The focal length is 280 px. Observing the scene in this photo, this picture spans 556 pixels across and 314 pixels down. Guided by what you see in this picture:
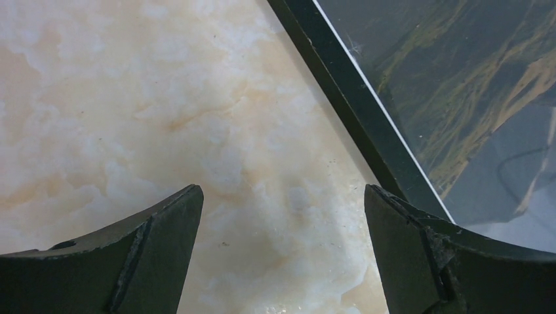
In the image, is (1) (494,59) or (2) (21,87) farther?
(1) (494,59)

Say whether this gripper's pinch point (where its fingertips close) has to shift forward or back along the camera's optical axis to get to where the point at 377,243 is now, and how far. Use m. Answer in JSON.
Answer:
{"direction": "back", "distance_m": 0.018}

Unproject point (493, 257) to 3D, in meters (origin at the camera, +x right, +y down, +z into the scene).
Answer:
(0.046, 0.022, 0.061)

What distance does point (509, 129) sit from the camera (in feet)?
0.717

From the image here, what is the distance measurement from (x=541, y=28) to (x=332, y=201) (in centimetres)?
24.7

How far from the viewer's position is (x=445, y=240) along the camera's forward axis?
0.080 metres

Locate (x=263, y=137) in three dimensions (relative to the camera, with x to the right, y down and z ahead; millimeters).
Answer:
(-13, -13, 192)

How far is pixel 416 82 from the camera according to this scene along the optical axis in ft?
0.694

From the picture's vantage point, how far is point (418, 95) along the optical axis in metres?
0.210

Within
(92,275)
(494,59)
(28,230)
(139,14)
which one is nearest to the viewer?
(92,275)

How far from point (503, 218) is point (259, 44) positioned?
21.6cm

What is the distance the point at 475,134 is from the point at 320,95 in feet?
0.398

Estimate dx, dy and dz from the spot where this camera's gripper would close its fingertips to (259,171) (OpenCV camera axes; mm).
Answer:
(-15, -10, 38)

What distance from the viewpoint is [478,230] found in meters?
0.195

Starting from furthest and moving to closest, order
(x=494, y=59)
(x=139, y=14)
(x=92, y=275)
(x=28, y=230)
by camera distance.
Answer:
(x=494, y=59) → (x=139, y=14) → (x=28, y=230) → (x=92, y=275)

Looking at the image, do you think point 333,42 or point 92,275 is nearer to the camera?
point 92,275

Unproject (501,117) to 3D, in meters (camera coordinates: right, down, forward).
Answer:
(0.172, -0.031, 0.220)

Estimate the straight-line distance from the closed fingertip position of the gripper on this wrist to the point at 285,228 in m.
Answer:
0.042

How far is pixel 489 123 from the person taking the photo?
0.710 feet

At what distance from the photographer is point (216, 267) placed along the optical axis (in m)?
0.170

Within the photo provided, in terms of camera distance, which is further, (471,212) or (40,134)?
(471,212)

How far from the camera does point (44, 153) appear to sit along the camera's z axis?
0.545 feet

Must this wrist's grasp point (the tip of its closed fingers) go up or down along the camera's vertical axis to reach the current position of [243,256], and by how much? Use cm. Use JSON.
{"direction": "down", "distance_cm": 4.2}

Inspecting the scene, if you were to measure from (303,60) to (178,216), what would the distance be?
0.147 meters

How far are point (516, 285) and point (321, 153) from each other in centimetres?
14.7

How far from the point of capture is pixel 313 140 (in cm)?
19.8

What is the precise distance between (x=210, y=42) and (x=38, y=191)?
141 mm
